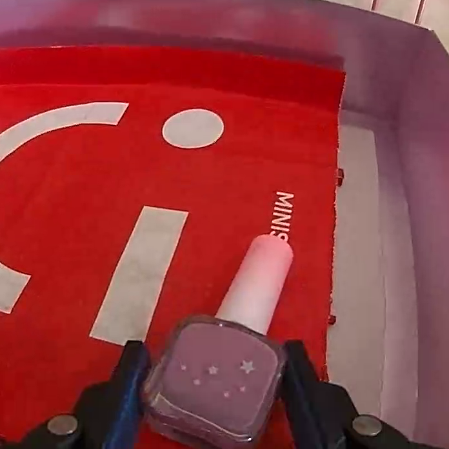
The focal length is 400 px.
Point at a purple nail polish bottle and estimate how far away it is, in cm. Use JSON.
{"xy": [209, 395], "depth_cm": 9.9}
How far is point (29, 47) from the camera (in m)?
0.214
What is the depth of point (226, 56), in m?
0.202
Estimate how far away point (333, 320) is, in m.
0.144
